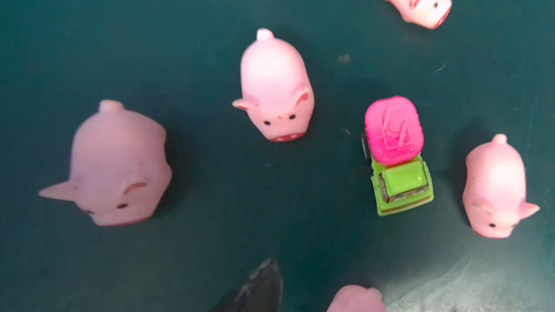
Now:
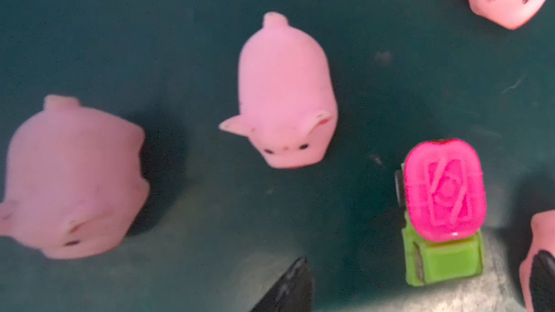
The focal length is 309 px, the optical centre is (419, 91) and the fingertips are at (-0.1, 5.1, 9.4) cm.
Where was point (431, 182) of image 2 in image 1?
[383, 123]
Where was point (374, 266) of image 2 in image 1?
[353, 206]
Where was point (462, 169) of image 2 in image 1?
[404, 113]
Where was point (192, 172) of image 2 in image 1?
[203, 159]
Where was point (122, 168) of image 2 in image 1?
[155, 151]
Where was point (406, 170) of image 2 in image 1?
[366, 120]
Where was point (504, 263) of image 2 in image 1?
[451, 196]
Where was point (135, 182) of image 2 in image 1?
[164, 164]
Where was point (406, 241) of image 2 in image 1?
[374, 180]
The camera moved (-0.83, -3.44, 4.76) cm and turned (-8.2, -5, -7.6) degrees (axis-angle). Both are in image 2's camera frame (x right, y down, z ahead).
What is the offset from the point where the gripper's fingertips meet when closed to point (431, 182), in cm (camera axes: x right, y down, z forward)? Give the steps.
In image 1: (383, 123)
Lens distortion: small
Corrected for the turn = (383, 123) rotated by (8.2, 5, 7.6) degrees = (409, 75)
Parallax in y = 75 - 182 = -107 px
Pixels from centre = 75 - 91 = -16 px
Depth = (focal length × move down - pixels from centre × move ahead) / parallax = (309 × (-3.44) - (-16) × 4.76) / (-107) = (-1062.96 - (-76.16)) / (-107) = -986.8 / (-107) = 9.2 cm
Right of the camera ≈ 0.4 cm
Down from the camera ≈ 2.5 cm
Offset = (right, down, depth) - fingertips = (0.4, 2.5, 9.2) - (-0.1, 5.1, 9.4) = (0.5, -2.6, -0.2) cm
If I closed now, would that point be between the fingertips? no
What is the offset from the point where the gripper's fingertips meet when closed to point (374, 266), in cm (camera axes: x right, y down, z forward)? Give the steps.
In image 1: (353, 206)
Lens distortion: small
Corrected for the turn = (353, 206) rotated by (8.2, 5, 7.6) degrees = (372, 149)
Parallax in y = 149 - 266 = -117 px
Pixels from centre = 149 - 91 = 58 px
Depth = (focal length × move down - pixels from centre × move ahead) / parallax = (309 × (-3.44) - 58 × 4.76) / (-117) = (-1062.96 - 276.08) / (-117) = -1339.04 / (-117) = 11.4 cm
Right of the camera ≈ -1.6 cm
Down from the camera ≈ 5.9 cm
Offset = (right, down, depth) - fingertips = (-1.6, 5.9, 11.4) - (-0.1, 5.1, 9.4) = (-1.5, 0.8, 2.0) cm
If I closed now, would that point be between the fingertips? maybe
